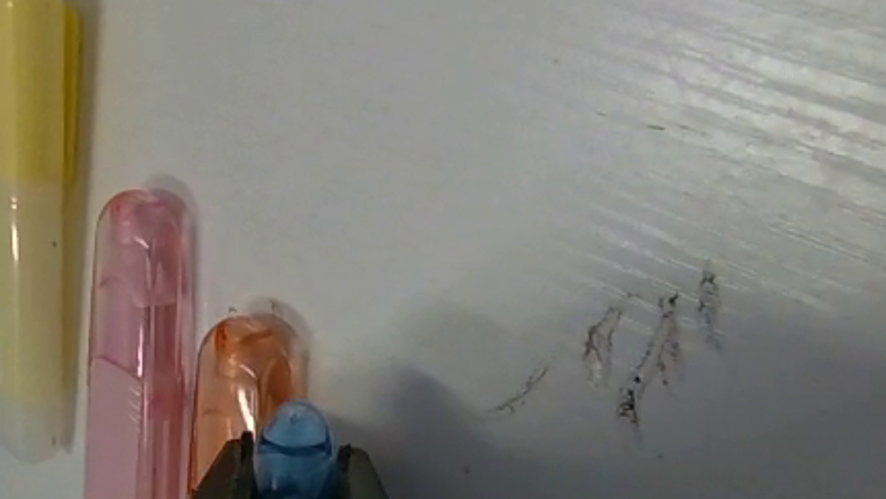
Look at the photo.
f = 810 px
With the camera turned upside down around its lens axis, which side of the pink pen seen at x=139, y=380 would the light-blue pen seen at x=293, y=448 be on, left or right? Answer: left
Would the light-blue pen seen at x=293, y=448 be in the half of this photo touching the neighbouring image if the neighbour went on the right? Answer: no
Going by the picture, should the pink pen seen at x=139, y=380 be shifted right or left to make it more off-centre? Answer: left
